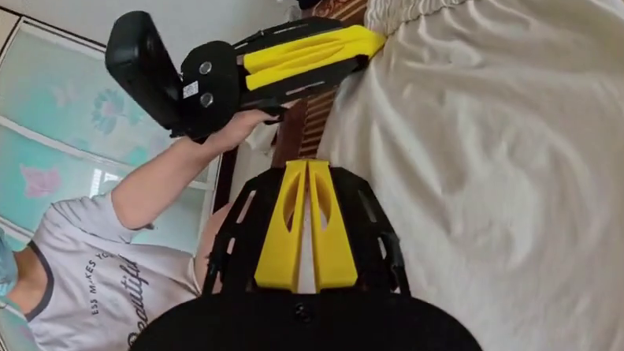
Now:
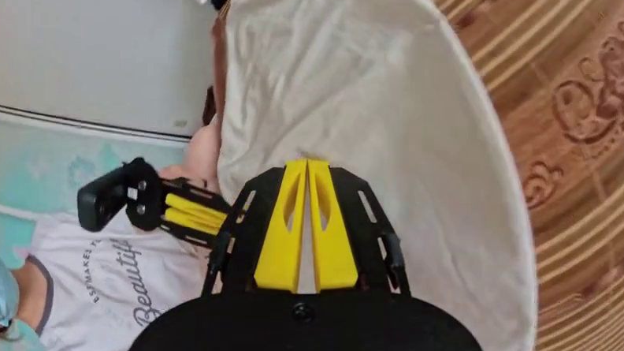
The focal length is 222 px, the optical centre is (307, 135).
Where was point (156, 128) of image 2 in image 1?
hidden
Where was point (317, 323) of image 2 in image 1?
on the gripper
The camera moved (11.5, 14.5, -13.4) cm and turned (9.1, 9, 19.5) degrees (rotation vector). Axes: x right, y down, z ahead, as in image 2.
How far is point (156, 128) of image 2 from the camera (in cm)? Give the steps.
Same point in image 1: hidden, so can't triangulate
Depth by eye ≈ 130.3 cm
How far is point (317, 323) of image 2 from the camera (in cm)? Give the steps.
Same point in image 1: it moves with the camera, so can't triangulate
Depth by eye ≈ 4.1 cm
